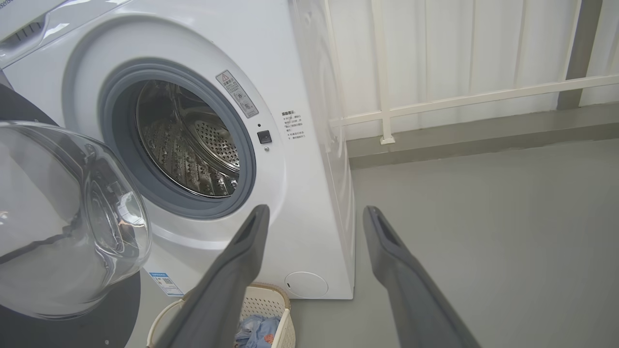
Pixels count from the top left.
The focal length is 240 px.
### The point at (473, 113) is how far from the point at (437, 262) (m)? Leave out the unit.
0.895

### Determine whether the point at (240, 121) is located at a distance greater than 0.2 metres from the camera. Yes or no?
Yes

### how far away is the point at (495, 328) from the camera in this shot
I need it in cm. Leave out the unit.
44.6

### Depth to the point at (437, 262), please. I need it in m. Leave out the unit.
0.611

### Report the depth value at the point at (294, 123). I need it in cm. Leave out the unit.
36.6

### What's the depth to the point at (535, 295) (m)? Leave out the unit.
0.479

